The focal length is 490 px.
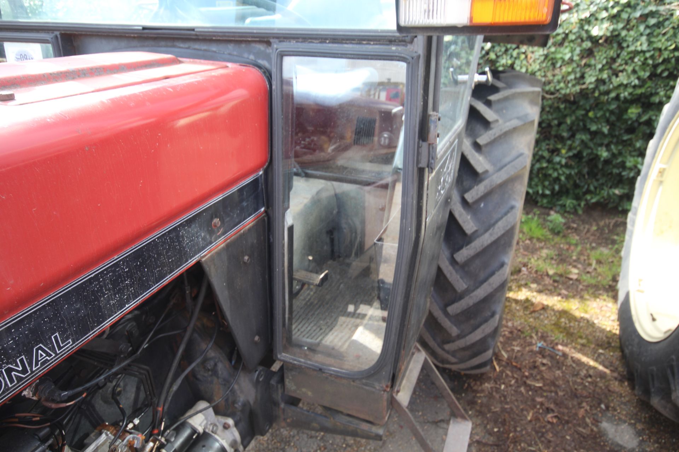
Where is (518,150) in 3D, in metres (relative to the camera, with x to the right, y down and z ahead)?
(0.67, -0.28, 1.83)

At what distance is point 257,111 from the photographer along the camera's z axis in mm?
1193

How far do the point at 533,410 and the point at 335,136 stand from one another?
1.59m

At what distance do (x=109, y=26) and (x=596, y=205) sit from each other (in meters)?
3.74

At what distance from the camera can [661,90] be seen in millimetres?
3330

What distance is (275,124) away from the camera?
4.01 ft

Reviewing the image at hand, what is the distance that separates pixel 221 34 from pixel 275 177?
15.3 inches

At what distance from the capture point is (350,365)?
4.71ft

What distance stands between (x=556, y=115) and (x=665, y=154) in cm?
149

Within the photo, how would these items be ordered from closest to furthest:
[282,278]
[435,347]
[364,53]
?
[364,53] < [282,278] < [435,347]

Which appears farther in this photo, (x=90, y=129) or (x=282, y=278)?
(x=282, y=278)

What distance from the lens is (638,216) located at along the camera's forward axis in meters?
2.49

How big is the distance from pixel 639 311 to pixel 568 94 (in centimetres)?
194

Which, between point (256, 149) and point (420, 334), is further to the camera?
point (420, 334)

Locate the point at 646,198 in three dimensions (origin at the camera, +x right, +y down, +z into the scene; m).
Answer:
(1.55, -0.14, 2.46)

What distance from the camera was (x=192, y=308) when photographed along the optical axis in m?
1.30

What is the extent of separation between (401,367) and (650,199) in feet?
5.81

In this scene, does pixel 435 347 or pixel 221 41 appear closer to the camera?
pixel 221 41

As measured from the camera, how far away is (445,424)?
6.75 ft

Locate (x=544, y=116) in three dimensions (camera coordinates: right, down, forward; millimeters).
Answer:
(1601, -856, 3791)

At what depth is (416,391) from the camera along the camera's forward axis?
222 centimetres

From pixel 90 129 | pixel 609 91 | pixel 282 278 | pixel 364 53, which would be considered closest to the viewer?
pixel 90 129

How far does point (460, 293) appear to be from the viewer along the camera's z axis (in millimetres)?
1842
